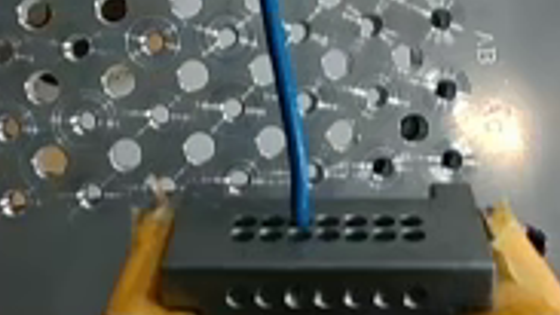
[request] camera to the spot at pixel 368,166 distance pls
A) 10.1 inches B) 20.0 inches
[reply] A
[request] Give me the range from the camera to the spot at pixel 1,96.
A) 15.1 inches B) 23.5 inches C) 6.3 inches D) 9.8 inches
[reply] D
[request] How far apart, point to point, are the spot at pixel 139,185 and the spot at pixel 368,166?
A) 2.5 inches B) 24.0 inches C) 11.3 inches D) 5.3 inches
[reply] A
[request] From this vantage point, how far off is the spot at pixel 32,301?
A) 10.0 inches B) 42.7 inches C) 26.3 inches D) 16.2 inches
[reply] A
